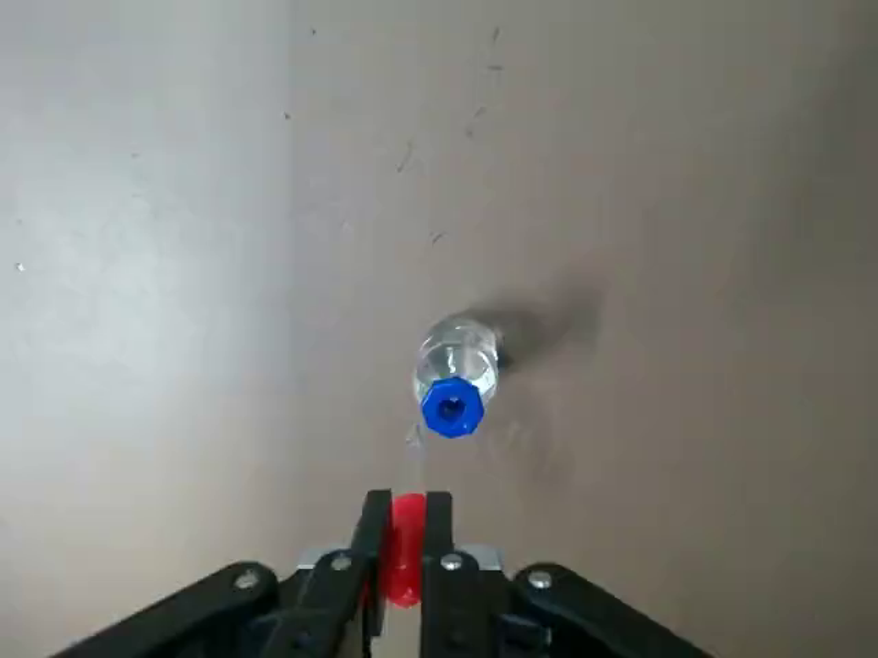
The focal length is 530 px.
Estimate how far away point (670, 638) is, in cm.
8.5
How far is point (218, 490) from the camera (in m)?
0.460
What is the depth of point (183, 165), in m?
0.376
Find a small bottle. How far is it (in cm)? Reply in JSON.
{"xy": [456, 373], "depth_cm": 32.1}
